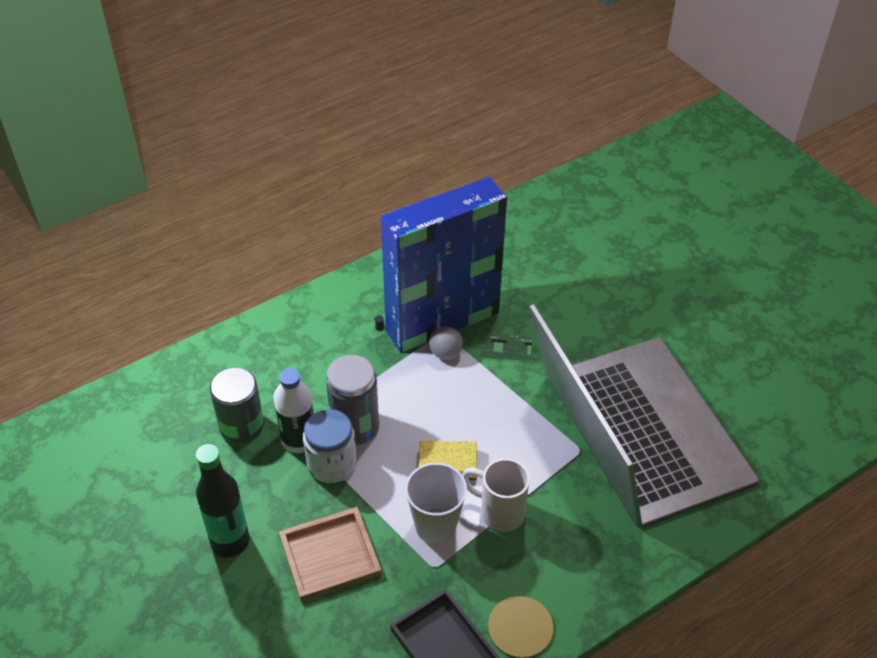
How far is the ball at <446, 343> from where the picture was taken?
190 cm
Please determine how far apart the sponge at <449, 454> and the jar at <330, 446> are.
20 cm
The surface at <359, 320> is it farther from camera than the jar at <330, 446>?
yes
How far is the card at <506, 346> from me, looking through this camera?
196 cm
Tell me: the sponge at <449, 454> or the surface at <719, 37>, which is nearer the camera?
the sponge at <449, 454>
